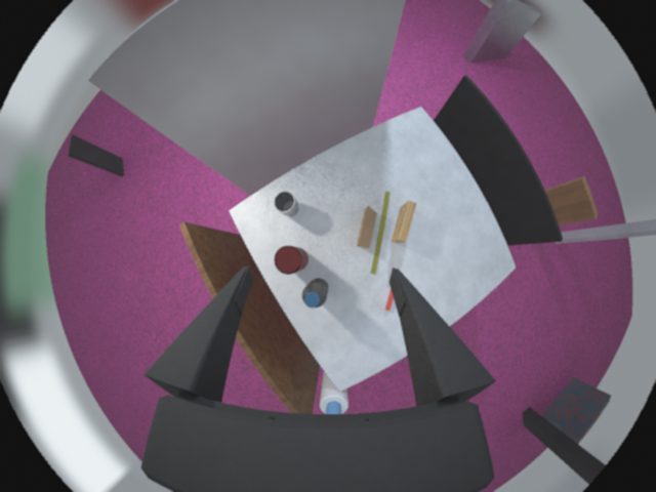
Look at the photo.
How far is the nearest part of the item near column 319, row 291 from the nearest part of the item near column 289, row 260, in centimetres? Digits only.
3.8
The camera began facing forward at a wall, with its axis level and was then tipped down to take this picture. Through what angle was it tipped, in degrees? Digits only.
87
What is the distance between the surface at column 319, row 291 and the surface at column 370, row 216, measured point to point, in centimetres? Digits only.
24.5
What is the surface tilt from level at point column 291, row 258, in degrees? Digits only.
0
